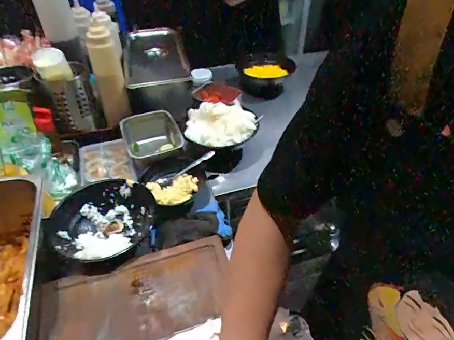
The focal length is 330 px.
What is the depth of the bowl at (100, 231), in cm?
63.2
